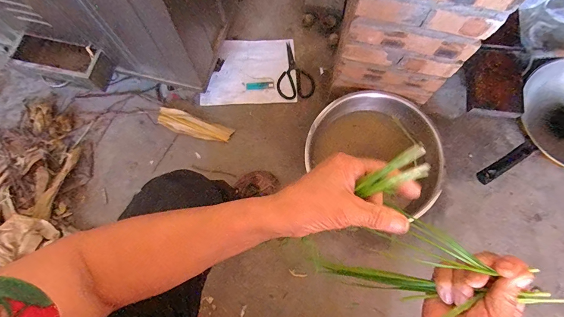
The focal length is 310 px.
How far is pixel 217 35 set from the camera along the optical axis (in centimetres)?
75.6

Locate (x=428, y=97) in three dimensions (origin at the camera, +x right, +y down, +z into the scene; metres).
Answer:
(0.351, -0.146, 0.740)

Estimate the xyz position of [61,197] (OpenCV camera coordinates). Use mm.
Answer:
(-536, 94, 749)

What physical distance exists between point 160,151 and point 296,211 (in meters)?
0.648

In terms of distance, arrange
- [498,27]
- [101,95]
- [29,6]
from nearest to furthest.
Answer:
[498,27] → [29,6] → [101,95]

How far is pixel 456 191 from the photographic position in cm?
80.5

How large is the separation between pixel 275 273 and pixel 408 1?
2.053 ft

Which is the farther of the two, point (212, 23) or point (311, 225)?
point (212, 23)

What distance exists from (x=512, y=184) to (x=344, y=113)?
1.576 ft

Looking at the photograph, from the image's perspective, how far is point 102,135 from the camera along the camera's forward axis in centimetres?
82.0

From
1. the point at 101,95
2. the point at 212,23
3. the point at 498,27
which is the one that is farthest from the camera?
the point at 101,95

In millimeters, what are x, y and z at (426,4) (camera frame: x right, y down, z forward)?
(233, -249, 498)

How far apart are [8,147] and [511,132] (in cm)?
131.9

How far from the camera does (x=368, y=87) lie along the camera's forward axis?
0.758 metres

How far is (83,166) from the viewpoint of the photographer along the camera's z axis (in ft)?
2.581

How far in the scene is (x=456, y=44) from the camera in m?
0.566

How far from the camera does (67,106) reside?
2.694ft

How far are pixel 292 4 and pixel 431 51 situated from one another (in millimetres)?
481

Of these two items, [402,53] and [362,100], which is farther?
[362,100]

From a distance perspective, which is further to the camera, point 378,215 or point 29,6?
point 29,6

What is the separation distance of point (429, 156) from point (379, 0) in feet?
1.281

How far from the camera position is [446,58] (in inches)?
23.80

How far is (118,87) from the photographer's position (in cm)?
84.8
